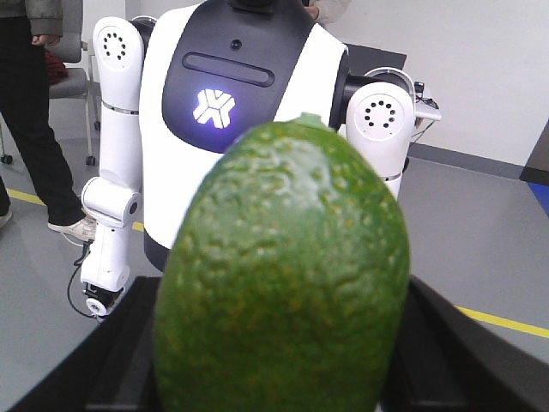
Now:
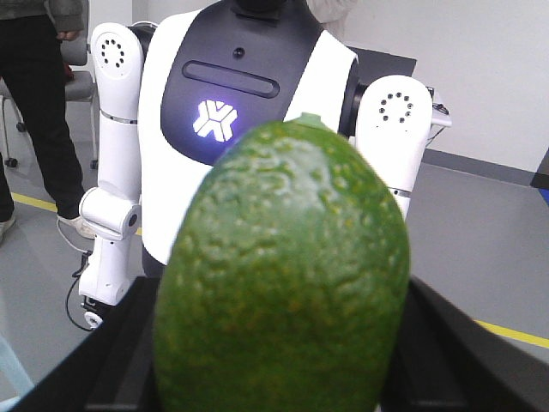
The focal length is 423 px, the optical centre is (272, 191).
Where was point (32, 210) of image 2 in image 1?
[28, 206]
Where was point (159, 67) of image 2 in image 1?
[160, 58]
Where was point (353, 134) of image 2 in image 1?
[344, 122]
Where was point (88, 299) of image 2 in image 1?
[90, 285]
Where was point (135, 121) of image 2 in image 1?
[136, 111]
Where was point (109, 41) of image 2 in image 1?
[111, 34]
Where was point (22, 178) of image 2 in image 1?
[18, 175]
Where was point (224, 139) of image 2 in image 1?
[222, 126]
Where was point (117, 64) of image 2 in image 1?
[119, 57]
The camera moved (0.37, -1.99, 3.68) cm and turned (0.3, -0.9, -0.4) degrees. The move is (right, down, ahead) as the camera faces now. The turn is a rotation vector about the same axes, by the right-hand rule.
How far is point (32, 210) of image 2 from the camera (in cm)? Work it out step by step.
Match in image 1: (28, 206)
Lens distortion: small
Without the rotation = (28, 206) rotated by (-0.3, 0.9, 0.4) degrees = (37, 206)
Disparity in x = 37 - 32 = 5 px, too small to triangulate
Depth ≈ 218.5 cm
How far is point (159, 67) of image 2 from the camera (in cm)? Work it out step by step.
Match in image 1: (160, 58)
Lens distortion: small
Without the rotation = (160, 58) rotated by (-0.3, 0.9, 0.4) degrees = (168, 60)
Disparity in x = 168 - 159 = 9 px, too small to triangulate
Depth ≈ 58.6 cm
